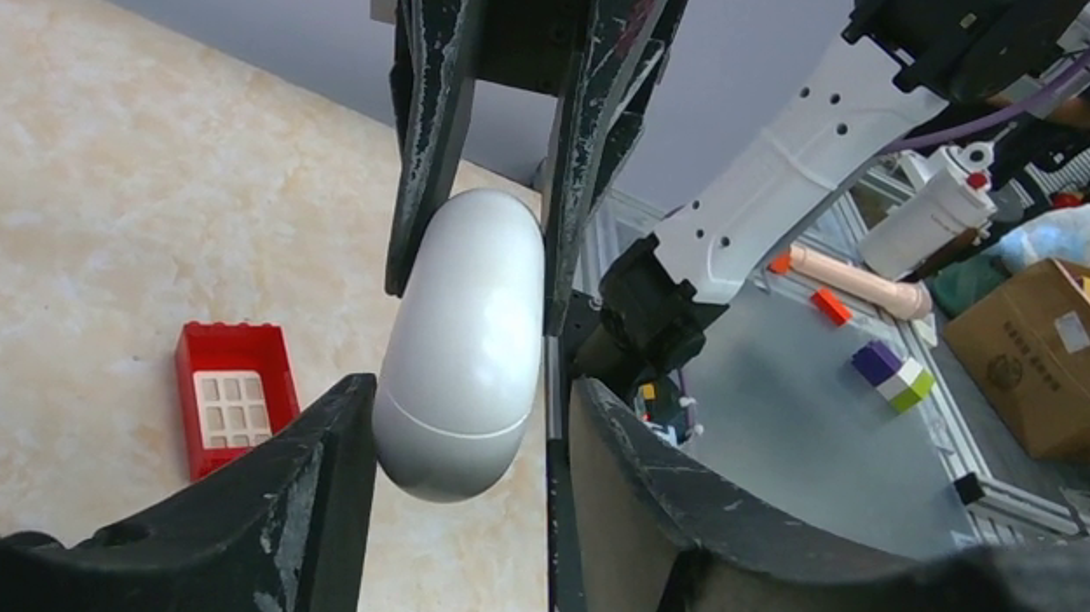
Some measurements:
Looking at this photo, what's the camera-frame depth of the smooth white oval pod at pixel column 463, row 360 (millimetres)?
~116 mm
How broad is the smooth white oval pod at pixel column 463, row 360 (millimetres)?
~25 mm
